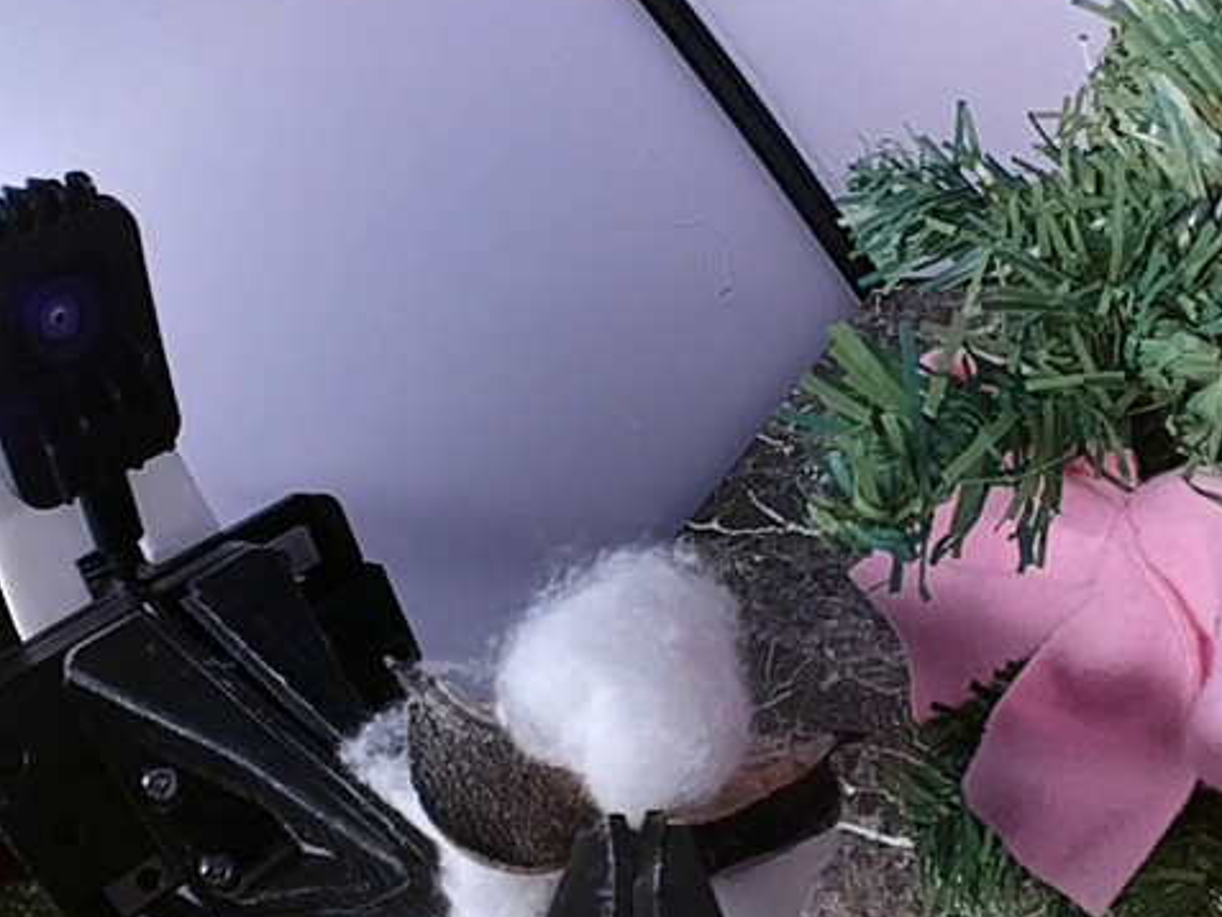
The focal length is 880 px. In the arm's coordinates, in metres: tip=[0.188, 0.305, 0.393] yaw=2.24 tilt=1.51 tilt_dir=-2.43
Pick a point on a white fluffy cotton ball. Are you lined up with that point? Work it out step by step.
White fluffy cotton ball: at (621, 690)
Going straight down, the gripper lands at: (633, 862)
Offset right in the picture ~ 0.011 m
Offset up in the picture ~ 0.009 m
Picture right, in the arm's axes = (cos(yaw), sin(yaw)) = (cos(2.24), sin(2.24)) = (-0.620, 0.784)
Picture up, in the arm's axes = (-sin(yaw), cos(yaw)) = (-0.784, -0.620)
Move = offset right * picture right + offset up * picture up = 0.011 * (-0.620, 0.784) + 0.009 * (-0.784, -0.620) = (-0.014, 0.003) m
New position = tip + move = (0.188, 0.305) + (-0.014, 0.003) = (0.174, 0.308) m
Length of the move = sqrt((-0.014)**2 + 0.003**2) = 0.014 m
Lined up (within 0.02 m)? 0.014 < 0.02, so yes
